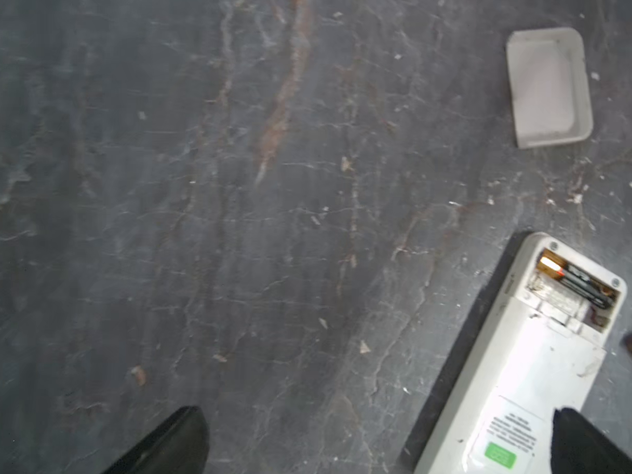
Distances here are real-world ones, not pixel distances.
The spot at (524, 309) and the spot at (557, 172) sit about 0.07 m from each other.
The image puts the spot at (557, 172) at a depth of 0.17 m.
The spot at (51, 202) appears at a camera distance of 0.20 m.
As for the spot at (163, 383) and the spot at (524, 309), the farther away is the spot at (163, 383).
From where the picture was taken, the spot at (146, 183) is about 0.19 m away.
